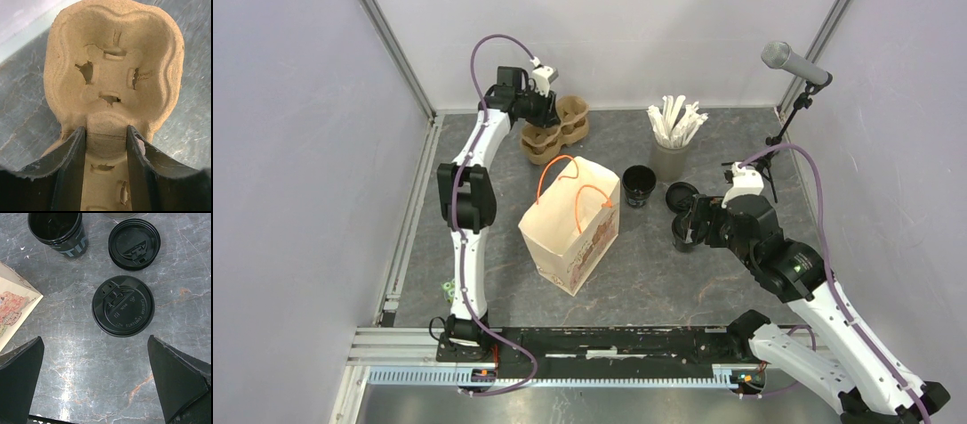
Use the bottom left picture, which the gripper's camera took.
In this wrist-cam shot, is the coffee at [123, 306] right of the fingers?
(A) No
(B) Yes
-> B
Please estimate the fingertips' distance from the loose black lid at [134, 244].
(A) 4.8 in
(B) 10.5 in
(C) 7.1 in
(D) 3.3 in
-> B
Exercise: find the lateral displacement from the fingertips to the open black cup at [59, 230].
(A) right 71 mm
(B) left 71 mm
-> B
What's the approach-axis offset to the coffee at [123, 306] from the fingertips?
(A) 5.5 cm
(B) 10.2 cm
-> B
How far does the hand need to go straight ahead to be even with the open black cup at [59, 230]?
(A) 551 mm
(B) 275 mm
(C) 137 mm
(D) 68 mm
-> B
